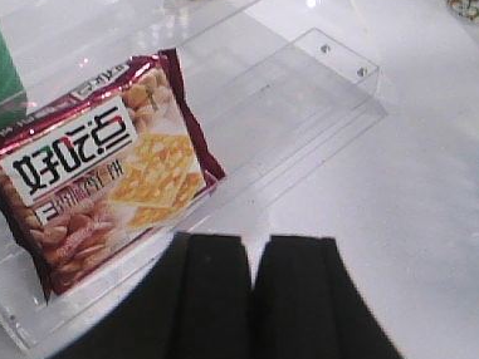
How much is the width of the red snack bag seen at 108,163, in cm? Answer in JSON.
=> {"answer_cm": 13.5}
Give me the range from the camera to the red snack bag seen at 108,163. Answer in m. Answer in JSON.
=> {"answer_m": 0.389}
